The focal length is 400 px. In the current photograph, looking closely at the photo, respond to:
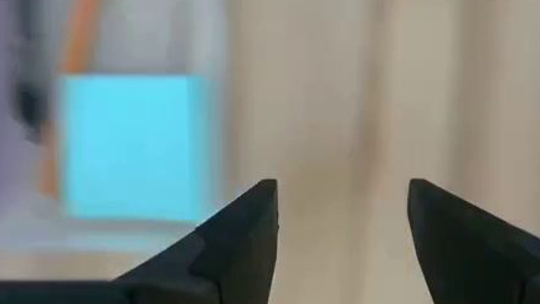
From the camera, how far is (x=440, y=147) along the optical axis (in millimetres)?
206

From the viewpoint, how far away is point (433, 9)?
0.661ft

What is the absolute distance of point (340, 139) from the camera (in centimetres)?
21.5

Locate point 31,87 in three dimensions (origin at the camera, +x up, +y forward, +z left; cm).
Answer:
(3.5, 22.8, 12.9)

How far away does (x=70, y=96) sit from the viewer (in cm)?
21.4

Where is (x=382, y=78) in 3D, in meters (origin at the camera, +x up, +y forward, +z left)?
(0.039, 0.209, -0.061)

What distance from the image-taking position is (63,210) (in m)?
0.23

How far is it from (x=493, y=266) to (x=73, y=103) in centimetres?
20.8

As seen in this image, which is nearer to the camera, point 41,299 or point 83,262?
point 41,299

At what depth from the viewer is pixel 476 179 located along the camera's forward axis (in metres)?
0.20

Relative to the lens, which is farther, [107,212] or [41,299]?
[107,212]

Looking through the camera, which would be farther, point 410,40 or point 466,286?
point 410,40

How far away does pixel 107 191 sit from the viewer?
0.714 ft

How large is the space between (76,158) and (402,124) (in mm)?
172

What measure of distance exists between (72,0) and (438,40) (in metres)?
0.20

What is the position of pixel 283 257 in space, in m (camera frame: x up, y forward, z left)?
(-0.058, 0.225, -0.008)

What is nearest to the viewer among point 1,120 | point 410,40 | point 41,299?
point 41,299

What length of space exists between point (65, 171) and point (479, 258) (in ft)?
0.69

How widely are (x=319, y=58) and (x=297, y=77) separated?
0.051ft

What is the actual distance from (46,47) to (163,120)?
88 mm

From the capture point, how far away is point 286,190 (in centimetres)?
22.2

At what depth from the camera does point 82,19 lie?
0.743 ft

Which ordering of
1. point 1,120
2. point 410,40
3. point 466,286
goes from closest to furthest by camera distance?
point 466,286 < point 410,40 < point 1,120
